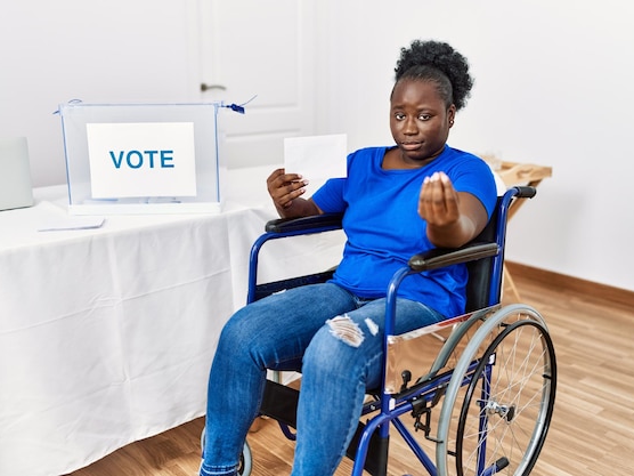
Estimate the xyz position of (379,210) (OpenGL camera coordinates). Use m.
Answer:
(0.14, 0.06, -1.61)

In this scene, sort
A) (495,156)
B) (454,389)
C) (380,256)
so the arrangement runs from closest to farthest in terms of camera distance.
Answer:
1. (454,389)
2. (380,256)
3. (495,156)

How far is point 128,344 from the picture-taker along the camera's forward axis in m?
1.75

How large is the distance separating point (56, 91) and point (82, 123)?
942mm

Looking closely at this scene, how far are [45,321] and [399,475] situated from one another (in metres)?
1.00

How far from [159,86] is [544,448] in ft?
6.71

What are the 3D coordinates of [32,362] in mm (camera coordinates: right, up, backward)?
(-645, -282, -1581)

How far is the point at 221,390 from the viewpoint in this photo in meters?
1.46

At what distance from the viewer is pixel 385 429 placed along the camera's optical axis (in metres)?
1.35

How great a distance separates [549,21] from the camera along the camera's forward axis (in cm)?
311

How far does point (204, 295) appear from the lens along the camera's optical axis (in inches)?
73.5

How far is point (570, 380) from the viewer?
241 centimetres

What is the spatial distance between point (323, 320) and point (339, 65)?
8.66 ft

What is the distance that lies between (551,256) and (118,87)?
209 cm

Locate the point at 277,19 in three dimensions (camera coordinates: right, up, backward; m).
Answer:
(-0.20, 1.10, -3.52)

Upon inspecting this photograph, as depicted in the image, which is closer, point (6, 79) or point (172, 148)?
point (172, 148)

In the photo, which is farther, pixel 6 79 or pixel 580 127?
pixel 580 127

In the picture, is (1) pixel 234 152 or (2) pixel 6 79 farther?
(1) pixel 234 152

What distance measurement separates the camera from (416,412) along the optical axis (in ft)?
4.53

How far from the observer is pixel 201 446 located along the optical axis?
2012 mm

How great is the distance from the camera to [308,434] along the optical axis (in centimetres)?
131

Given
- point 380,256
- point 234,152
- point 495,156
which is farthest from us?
point 234,152

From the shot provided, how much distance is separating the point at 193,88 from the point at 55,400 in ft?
6.12
